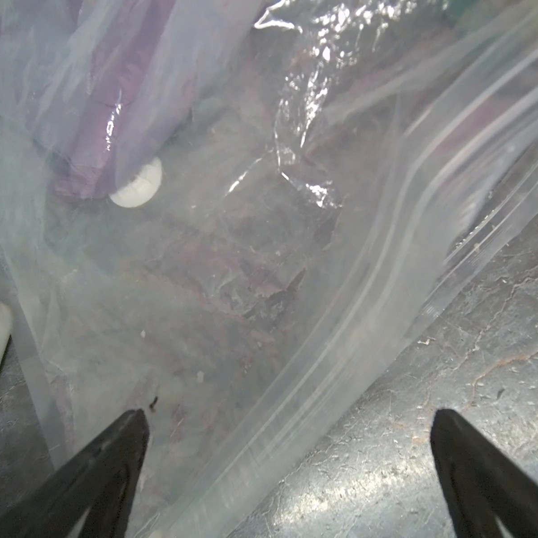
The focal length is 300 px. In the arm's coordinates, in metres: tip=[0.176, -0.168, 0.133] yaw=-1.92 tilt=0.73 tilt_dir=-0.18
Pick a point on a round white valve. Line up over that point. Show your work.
Round white valve: pixel (139, 186)
Going straight down, the gripper lands at: (307, 383)
Offset right in the picture ≈ -0.146 m
Offset up in the picture ≈ 0.153 m
Picture right, in the arm's axes = (cos(yaw), sin(yaw)) = (cos(-1.92), sin(-1.92)) = (-0.342, -0.940)
Picture up, in the arm's axes = (-sin(yaw), cos(yaw)) = (0.940, -0.342)
Move = offset right × picture right + offset up × picture up = -0.146 × (-0.342, -0.940) + 0.153 × (0.940, -0.342) = (0.194, 0.085) m
Target = tip + move = (0.176, -0.168) + (0.194, 0.085) = (0.370, -0.083) m
Length of the move = √(0.194² + 0.085²) = 0.212 m
Lined up to begin with (within 0.02 m)? 0.212 ≥ 0.02, so no
